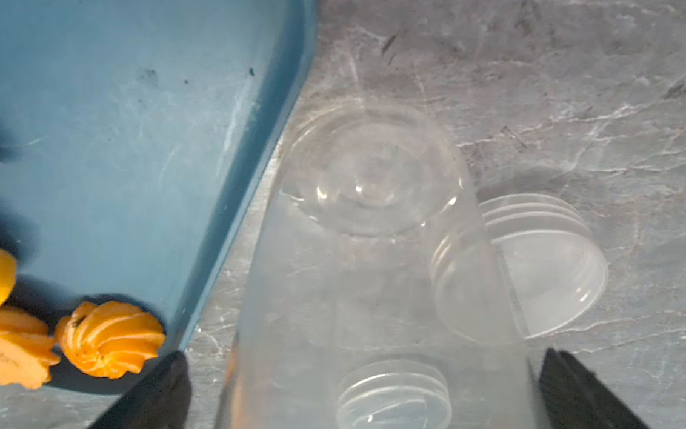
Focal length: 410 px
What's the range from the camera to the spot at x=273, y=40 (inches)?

4.1 inches from the camera.

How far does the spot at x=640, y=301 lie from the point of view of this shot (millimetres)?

It's roughly 191 millimetres from the lens.

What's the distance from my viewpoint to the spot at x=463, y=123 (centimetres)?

12.6 centimetres.

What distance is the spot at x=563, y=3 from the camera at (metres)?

About 0.101 metres.

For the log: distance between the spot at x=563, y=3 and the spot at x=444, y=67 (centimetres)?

~3.5 centimetres

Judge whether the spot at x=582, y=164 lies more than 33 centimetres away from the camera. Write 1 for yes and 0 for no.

0

